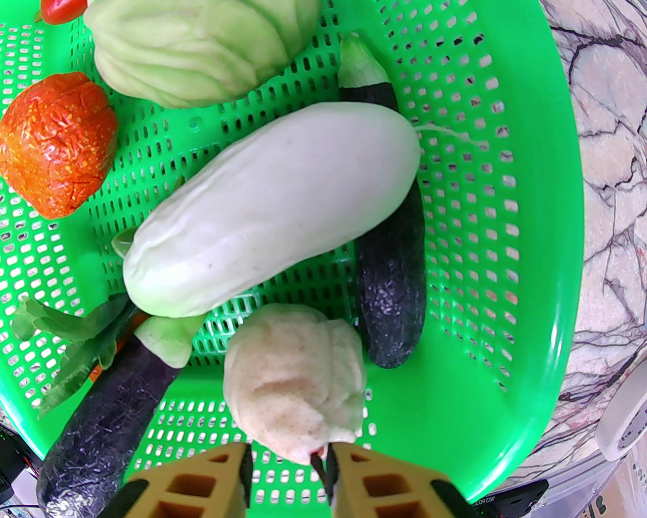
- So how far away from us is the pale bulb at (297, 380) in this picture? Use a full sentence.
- The estimated depth of the pale bulb at (297, 380) from the camera is 11.9 centimeters.
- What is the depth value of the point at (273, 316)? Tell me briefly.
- The scene depth at the point at (273, 316) is 14.3 centimeters.
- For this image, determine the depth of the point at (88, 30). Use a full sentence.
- Along the camera's viewing axis, the point at (88, 30) is 14.7 centimeters out.
